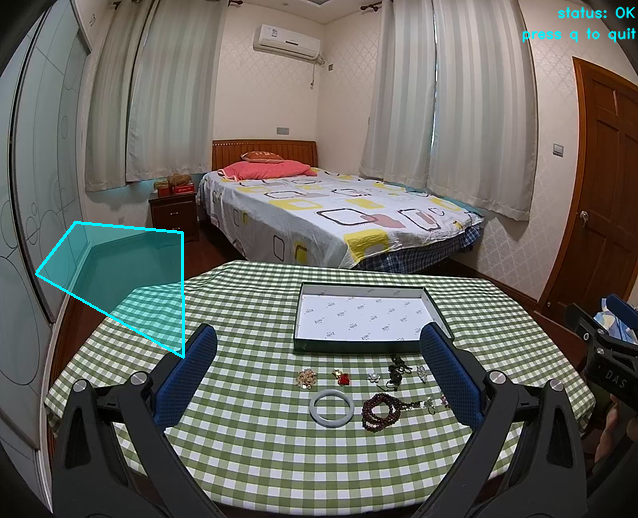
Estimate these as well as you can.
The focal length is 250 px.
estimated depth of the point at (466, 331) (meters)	0.50
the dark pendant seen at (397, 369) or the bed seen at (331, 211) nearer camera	dark pendant
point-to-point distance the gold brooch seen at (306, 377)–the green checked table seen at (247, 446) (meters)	0.16
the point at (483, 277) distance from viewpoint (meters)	1.68
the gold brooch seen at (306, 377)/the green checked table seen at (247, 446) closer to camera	green checked table
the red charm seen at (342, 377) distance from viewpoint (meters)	0.38
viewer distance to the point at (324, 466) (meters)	0.24
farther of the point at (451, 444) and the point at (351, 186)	point at (351, 186)
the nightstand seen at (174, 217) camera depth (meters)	1.93
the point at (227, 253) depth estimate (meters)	1.95
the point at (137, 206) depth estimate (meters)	1.93
